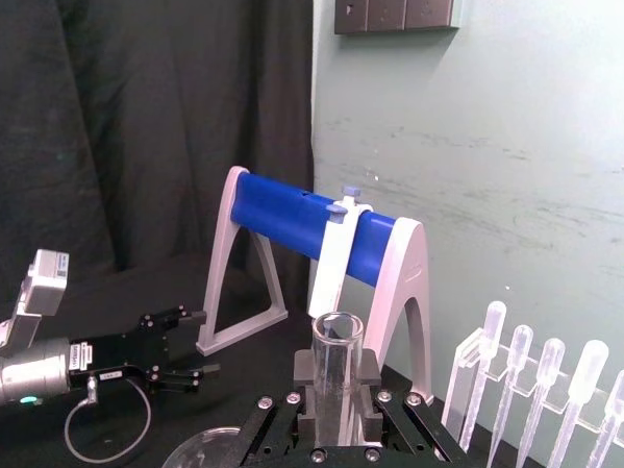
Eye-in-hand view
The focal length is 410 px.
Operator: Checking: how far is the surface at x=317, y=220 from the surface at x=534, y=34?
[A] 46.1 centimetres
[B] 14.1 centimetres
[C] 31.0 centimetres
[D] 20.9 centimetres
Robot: A
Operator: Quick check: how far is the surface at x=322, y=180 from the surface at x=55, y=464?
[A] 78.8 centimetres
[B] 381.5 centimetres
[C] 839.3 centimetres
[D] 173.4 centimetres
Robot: A
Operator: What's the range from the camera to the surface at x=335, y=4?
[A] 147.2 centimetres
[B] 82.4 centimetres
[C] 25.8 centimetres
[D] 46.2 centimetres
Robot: B
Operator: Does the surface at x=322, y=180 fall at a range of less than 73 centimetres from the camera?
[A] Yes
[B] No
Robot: B
